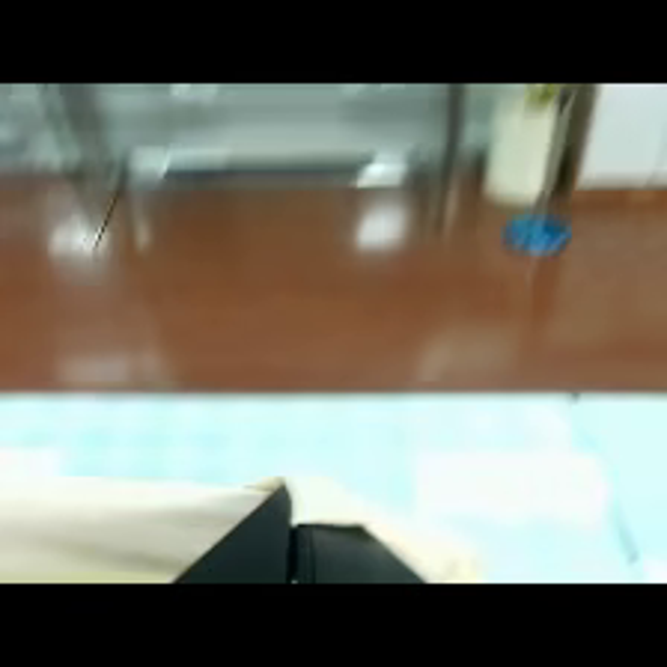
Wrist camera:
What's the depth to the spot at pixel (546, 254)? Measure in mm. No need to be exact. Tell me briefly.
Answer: 1118 mm.
